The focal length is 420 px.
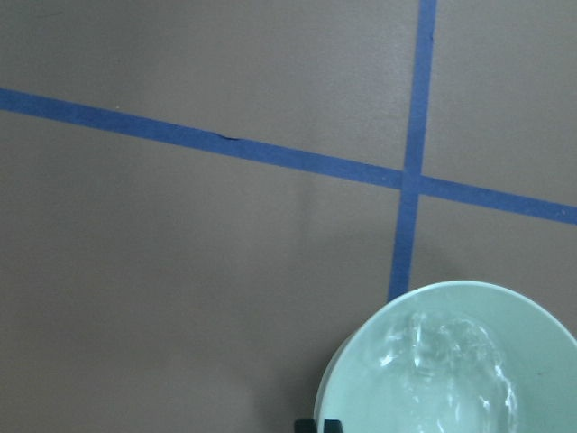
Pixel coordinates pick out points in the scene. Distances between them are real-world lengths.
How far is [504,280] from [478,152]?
2.68 inches

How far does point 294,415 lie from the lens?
190mm

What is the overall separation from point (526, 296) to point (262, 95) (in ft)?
0.556

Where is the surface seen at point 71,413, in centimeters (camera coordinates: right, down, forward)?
(-9.2, 8.3, 17.7)

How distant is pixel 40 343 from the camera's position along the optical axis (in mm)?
179

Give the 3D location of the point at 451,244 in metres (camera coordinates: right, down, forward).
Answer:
(0.083, 0.013, 0.213)

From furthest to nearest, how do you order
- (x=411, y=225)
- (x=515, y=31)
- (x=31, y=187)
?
(x=515, y=31) → (x=411, y=225) → (x=31, y=187)

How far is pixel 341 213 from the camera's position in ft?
0.678

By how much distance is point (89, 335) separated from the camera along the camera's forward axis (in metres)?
0.182

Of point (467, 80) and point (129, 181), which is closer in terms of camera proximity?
point (129, 181)

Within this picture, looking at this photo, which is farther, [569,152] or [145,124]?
[569,152]

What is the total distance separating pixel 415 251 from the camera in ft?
0.689

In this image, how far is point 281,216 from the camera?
0.202 m

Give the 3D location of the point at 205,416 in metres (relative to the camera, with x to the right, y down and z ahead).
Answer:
(-0.037, 0.088, 0.185)

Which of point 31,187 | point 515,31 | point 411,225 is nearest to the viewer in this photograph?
point 31,187

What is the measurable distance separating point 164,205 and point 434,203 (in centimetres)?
13.4

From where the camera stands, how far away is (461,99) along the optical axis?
225 millimetres

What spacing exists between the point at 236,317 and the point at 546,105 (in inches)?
8.01

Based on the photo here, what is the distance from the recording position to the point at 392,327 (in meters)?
0.198

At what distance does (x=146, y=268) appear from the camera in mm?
190

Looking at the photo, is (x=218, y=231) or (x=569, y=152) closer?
(x=218, y=231)

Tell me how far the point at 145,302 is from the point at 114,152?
0.071 m

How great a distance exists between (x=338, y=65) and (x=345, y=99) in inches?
0.74
